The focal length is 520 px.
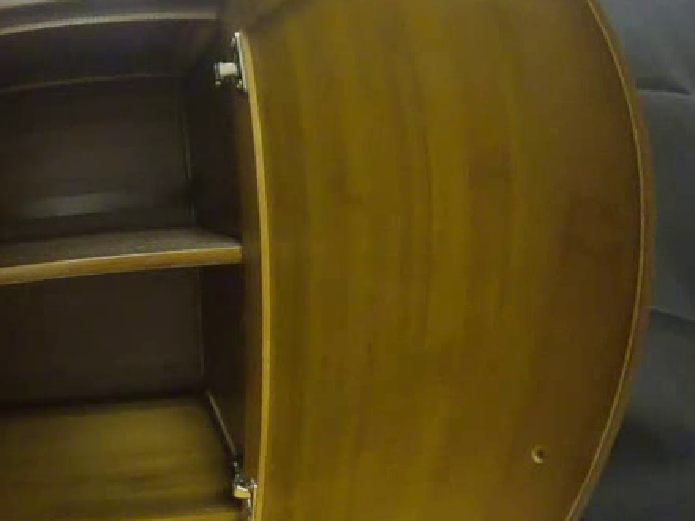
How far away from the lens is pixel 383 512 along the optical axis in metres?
0.234

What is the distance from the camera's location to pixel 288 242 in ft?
1.092

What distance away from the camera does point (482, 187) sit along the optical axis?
0.599ft

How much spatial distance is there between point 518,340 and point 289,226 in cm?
19.5

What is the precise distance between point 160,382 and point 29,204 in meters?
0.348

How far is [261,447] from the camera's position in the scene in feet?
1.239

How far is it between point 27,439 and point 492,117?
60.8cm

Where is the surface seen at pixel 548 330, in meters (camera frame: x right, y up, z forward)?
(0.069, -0.020, 0.158)

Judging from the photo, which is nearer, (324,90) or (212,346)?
(324,90)

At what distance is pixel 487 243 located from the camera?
0.602ft

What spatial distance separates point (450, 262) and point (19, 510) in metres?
0.461

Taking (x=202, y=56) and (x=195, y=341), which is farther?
(x=195, y=341)

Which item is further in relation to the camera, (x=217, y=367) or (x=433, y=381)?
(x=217, y=367)

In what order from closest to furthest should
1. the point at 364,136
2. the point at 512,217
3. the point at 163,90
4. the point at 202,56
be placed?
the point at 512,217
the point at 364,136
the point at 202,56
the point at 163,90

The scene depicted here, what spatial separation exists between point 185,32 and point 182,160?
257 millimetres

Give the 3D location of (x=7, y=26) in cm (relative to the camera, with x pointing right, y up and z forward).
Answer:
(-21.6, 22.3, 28.5)

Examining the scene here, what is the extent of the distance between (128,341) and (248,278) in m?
0.354

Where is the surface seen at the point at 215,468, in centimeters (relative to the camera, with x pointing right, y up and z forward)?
(-13.5, -25.8, 49.7)

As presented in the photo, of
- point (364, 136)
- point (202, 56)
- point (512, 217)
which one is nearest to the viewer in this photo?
point (512, 217)

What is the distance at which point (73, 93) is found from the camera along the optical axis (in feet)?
1.844

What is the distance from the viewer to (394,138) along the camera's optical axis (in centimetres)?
22.5

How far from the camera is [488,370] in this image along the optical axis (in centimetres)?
18.2

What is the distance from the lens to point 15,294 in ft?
1.831
